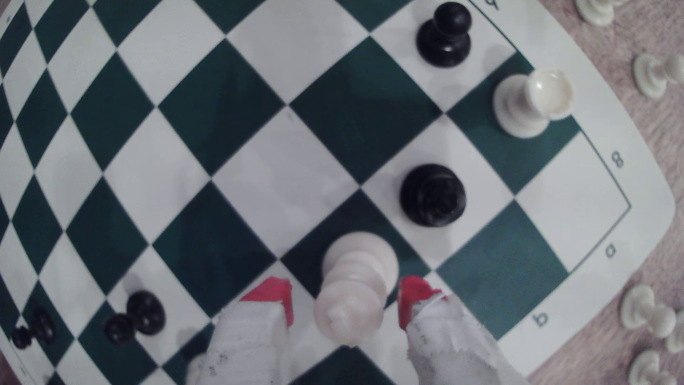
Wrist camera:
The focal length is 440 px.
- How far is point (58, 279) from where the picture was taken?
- 15.4 cm
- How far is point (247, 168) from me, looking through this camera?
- 14.6 cm
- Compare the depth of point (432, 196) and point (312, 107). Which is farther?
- Point (312, 107)
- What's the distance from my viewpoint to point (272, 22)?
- 14.3 cm
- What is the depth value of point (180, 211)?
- 14.8 cm
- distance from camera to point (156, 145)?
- 14.8 cm
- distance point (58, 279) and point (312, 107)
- 14.2 cm
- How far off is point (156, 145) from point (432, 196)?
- 10.4 cm
